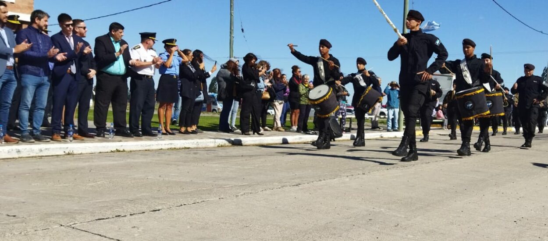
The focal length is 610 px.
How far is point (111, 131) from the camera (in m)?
10.469
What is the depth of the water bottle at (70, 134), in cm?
959.4
